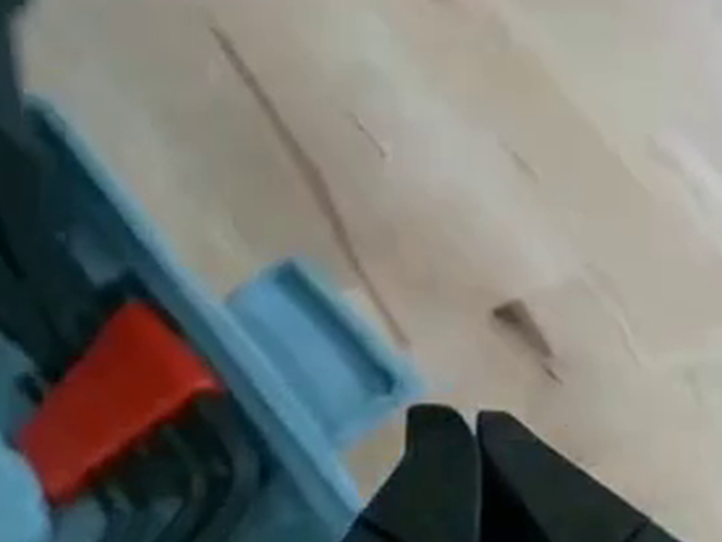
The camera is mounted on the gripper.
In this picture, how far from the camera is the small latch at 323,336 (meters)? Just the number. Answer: 0.158
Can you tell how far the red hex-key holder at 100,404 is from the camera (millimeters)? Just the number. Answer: 157
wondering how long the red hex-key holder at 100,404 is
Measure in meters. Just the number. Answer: 0.036
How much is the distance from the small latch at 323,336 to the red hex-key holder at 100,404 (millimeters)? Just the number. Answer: 43
